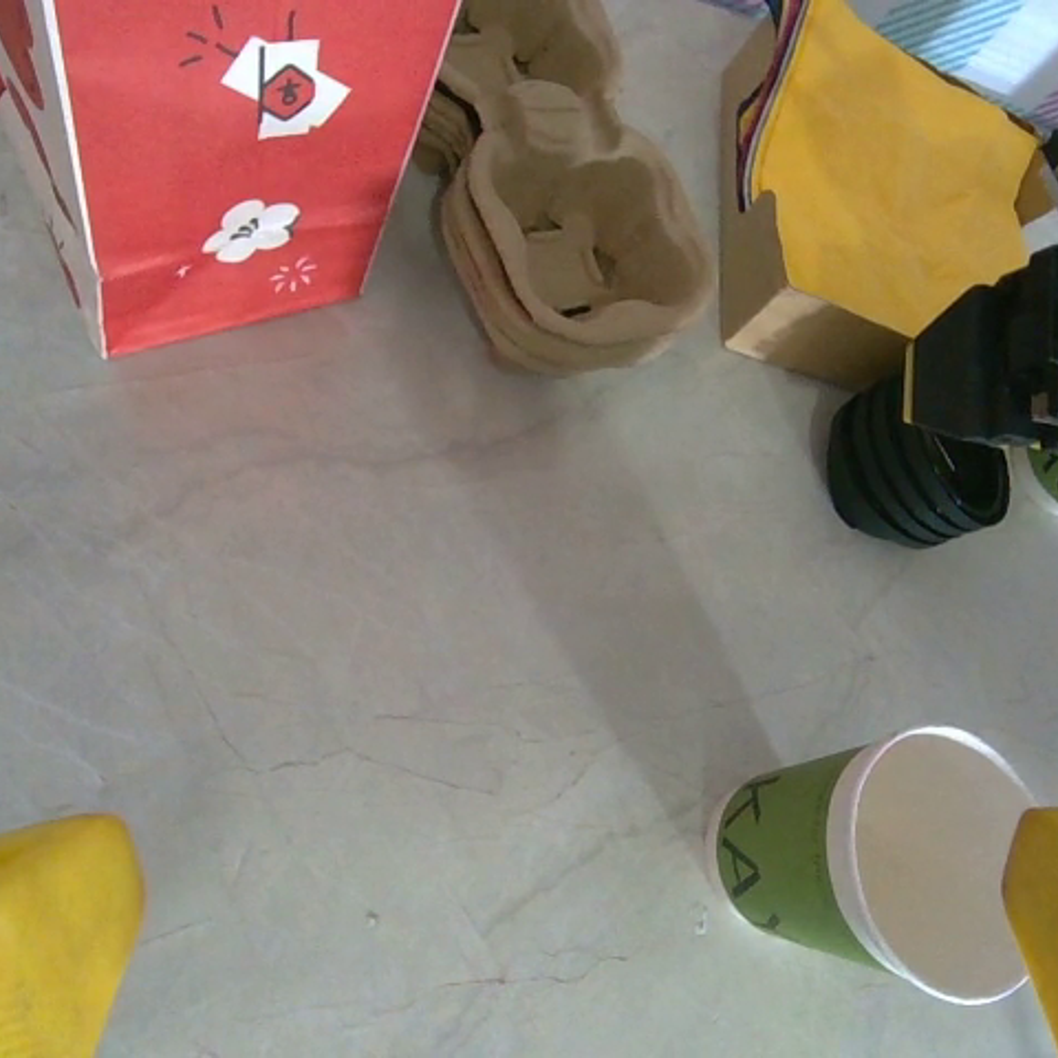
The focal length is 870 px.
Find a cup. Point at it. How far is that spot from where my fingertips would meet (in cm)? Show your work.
Where the fingertips would meet: pixel (570, 859), depth ≈ 9.3 cm
Cup: pixel (895, 887), depth ≈ 34.1 cm
Ahead = object depth - fingertip depth = 34.1 - 9.3 = 24.8 cm
Right of the fingertips ≈ 13.2 cm
Down from the fingertips ≈ 10.6 cm
Total distance = √(ahead² + right² + down²) = √(24.8² + 13.2² + 10.6²) = 30.0 cm
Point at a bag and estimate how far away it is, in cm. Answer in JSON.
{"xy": [214, 148], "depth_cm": 26.0}
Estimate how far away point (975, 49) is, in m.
0.635
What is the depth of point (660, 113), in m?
0.503
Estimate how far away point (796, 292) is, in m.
0.419
